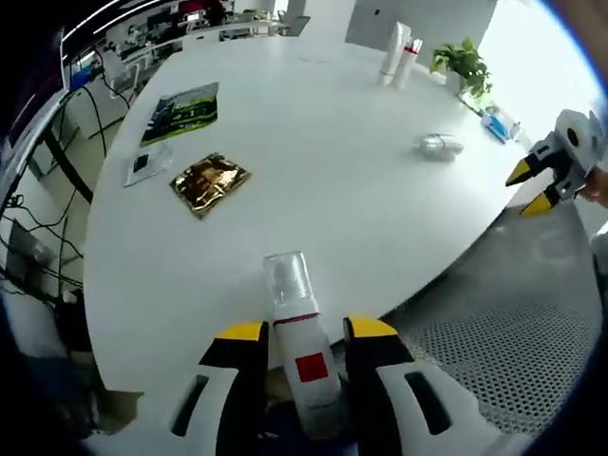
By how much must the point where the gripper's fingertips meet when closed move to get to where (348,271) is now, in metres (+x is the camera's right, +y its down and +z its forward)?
(0.033, -0.018, 0.022)

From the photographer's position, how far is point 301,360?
8.5cm

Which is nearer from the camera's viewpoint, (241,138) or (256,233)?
(256,233)

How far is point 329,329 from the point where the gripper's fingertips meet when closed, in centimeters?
2.5

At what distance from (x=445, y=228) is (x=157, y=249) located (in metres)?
0.28

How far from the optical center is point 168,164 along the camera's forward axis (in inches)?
6.75

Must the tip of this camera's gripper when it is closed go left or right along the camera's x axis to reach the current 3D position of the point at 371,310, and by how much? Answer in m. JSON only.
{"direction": "right", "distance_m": 0.050}

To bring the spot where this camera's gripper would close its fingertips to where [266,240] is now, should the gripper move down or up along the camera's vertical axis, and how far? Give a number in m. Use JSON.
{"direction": "up", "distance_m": 0.041}

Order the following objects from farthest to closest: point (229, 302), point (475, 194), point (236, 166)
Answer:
point (475, 194) → point (236, 166) → point (229, 302)

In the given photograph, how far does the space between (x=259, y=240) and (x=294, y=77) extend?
0.35m

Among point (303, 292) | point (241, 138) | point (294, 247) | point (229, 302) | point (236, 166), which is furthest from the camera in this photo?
point (241, 138)

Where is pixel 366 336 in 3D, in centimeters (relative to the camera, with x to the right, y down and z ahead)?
(2.7, 5.0, 8.0)

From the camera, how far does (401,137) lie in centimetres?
25.3

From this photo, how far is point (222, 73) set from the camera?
0.31 metres

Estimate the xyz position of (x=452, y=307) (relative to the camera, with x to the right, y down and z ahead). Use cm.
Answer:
(13.3, 7.3, 13.9)

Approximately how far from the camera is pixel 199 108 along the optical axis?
0.744 ft

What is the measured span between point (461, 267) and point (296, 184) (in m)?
0.20

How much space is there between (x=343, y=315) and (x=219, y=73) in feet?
1.58

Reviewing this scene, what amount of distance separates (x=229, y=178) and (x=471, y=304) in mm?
267

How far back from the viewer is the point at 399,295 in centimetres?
14.1

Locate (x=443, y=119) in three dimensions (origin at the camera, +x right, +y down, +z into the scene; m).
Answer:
(0.330, -0.264, 0.355)

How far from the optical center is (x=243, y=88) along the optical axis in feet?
0.88

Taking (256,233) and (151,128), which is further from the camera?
(151,128)

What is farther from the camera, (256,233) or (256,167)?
(256,167)

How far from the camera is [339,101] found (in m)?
0.28

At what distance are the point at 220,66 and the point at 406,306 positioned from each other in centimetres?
56.9

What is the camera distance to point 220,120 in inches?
8.47
